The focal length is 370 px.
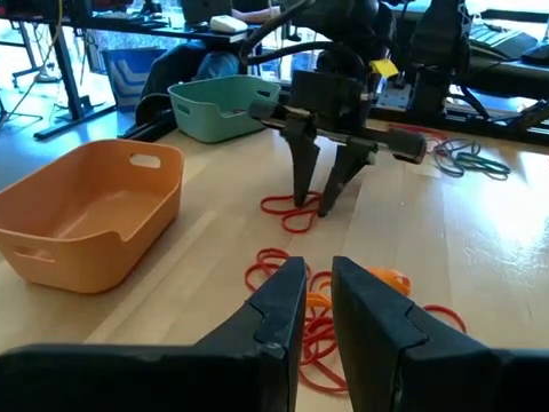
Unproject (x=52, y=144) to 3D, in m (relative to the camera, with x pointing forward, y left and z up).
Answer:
(2.343, 1.396, 0.383)

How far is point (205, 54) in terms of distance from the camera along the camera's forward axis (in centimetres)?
237.5

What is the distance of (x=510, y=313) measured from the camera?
272mm

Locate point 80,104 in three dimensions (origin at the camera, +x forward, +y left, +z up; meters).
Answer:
(2.693, 1.398, 0.729)

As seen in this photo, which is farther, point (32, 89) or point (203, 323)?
point (32, 89)

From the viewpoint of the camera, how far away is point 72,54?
2.654 m

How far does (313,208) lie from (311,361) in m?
0.182

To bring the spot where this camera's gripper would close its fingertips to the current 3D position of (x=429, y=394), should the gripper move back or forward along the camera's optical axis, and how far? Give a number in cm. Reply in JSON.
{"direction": "back", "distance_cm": 6.1}

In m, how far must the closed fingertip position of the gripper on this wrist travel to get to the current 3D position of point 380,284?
0.027

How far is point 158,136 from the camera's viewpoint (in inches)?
20.55

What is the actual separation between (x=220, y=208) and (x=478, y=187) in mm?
310

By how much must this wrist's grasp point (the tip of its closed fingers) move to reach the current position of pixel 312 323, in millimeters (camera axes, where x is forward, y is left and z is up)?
(141, -14, -60)

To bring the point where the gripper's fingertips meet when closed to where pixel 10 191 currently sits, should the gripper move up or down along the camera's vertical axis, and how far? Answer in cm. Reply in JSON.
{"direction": "up", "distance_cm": 3.1}

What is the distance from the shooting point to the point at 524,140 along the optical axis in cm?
56.8

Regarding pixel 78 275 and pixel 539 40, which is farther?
pixel 539 40

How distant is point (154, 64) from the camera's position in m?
2.335

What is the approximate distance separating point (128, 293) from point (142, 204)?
0.120 m

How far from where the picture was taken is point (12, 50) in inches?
134.40

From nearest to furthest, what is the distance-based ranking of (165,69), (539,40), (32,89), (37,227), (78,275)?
1. (78,275)
2. (37,227)
3. (539,40)
4. (165,69)
5. (32,89)

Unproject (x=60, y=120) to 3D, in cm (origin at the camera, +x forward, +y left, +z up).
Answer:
(262.4, 150.7, 59.8)

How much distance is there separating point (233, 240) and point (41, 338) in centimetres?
15.7

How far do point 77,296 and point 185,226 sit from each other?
0.110 meters

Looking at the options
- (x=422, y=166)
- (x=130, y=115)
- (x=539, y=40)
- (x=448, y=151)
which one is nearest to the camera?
(x=422, y=166)

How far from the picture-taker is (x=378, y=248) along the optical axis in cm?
33.2

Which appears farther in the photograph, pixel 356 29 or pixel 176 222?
pixel 176 222

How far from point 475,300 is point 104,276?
27.7 cm

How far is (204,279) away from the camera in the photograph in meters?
0.290
